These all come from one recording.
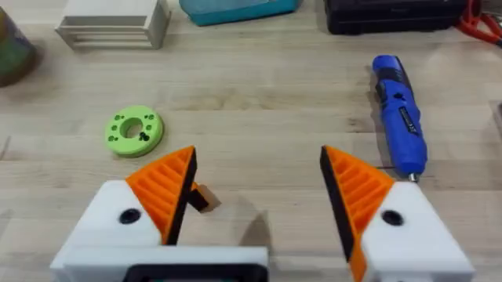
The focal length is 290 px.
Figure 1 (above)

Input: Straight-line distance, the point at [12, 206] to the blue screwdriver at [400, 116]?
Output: 58.9 cm
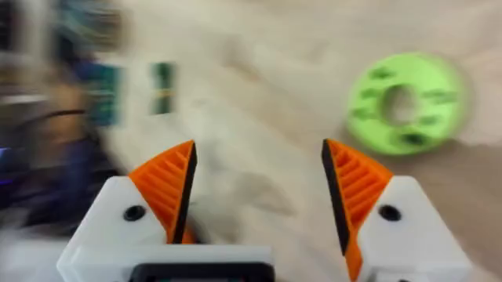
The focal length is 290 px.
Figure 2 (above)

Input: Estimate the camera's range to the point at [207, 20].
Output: 46.5 cm
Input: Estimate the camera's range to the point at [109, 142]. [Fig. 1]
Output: 44.7 cm
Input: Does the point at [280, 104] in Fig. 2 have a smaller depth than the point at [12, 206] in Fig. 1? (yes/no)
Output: yes
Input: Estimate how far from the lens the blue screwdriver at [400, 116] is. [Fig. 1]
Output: 41.1 cm
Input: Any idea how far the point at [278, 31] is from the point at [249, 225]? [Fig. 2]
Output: 27.5 cm
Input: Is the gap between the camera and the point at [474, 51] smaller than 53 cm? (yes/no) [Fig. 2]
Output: yes
